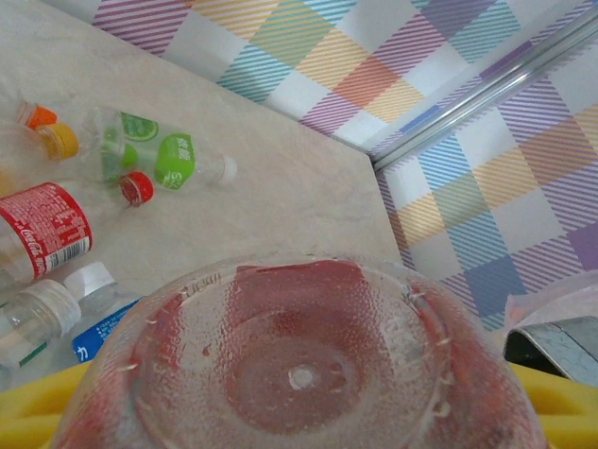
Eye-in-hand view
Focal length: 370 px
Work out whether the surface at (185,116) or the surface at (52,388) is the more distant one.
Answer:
The surface at (185,116).
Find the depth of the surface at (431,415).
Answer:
0.055 metres.
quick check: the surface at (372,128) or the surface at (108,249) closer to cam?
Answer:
The surface at (108,249).
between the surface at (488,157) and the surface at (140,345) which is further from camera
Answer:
The surface at (488,157).
